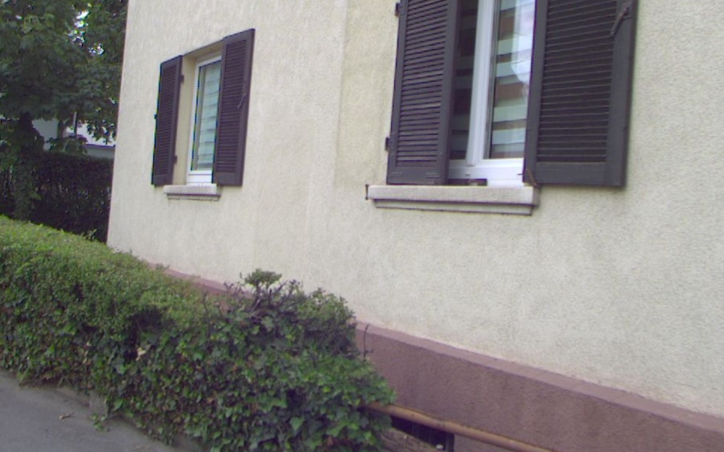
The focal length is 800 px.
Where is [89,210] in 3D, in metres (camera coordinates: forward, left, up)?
(12.63, 4.45, 0.24)

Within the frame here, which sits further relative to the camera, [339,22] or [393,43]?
[339,22]

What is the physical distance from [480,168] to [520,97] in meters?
0.43

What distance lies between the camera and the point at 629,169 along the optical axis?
3461 millimetres

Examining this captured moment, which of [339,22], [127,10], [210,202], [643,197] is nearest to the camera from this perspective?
[643,197]

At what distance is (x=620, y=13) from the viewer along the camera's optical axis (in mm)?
3488

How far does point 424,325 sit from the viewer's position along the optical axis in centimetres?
458

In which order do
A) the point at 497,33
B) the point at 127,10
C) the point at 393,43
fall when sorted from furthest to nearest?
the point at 127,10
the point at 393,43
the point at 497,33

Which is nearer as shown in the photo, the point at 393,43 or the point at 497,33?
the point at 497,33

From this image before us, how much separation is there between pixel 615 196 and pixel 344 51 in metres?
2.49

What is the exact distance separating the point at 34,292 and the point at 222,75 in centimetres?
360

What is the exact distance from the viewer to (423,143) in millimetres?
4709

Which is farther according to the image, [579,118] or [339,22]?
[339,22]

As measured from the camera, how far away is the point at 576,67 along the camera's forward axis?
12.3 ft

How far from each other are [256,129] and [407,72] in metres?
2.10

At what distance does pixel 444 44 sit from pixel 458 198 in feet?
2.97

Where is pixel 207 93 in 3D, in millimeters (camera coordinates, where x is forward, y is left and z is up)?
(8199, 1621, 1342)

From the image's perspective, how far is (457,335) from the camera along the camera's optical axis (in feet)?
14.3

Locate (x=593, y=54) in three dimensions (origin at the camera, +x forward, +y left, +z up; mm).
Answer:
(3718, -1054, 759)

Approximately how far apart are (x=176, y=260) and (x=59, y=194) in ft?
18.1

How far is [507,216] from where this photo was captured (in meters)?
4.11

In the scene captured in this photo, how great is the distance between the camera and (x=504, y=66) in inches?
179

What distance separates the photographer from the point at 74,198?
40.9 feet
